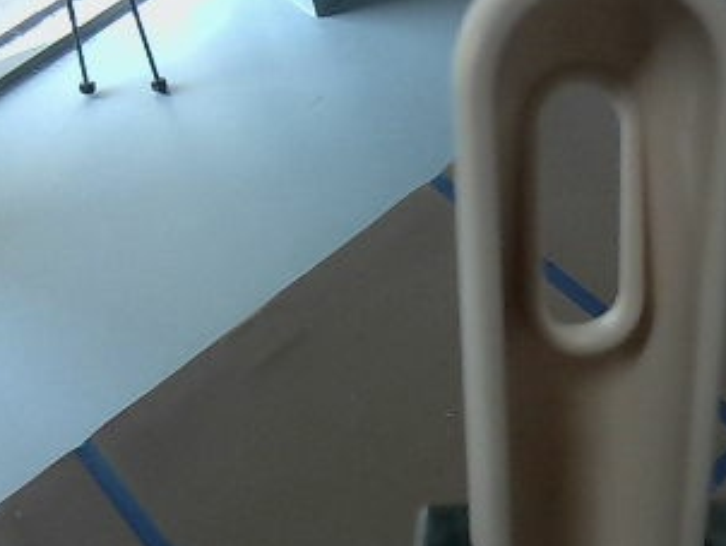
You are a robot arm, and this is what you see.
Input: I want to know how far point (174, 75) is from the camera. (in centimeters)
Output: 193.7 cm
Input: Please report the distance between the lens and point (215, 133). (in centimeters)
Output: 182.8 cm
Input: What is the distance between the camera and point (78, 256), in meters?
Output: 1.749 m
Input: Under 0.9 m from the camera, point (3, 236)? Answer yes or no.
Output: no
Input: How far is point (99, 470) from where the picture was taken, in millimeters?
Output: 576 mm
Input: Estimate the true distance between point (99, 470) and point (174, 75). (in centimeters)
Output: 143.8 cm
